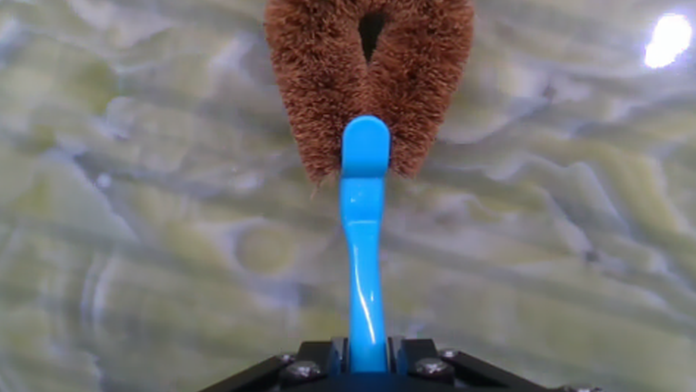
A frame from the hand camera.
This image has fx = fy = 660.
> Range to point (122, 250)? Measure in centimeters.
32.8
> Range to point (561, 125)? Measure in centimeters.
29.0
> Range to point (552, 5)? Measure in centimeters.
27.3
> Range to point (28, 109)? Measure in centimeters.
30.8
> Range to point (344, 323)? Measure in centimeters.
33.2
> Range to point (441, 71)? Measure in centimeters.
20.9
